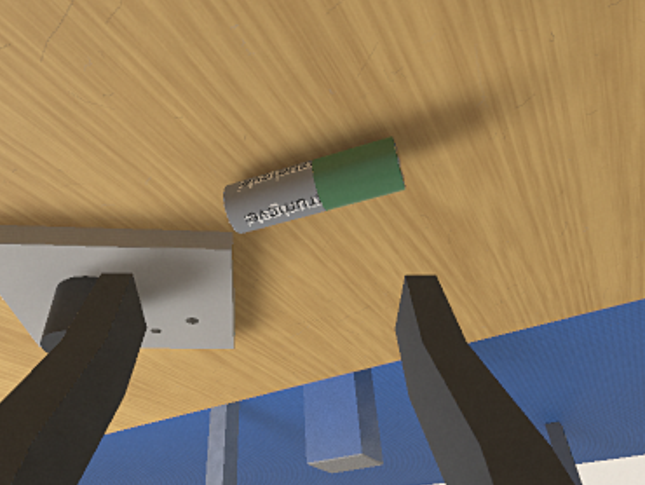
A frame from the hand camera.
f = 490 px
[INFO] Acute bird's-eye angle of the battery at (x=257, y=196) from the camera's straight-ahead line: 75°
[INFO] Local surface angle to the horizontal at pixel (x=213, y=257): 2°
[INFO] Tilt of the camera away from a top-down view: 53°
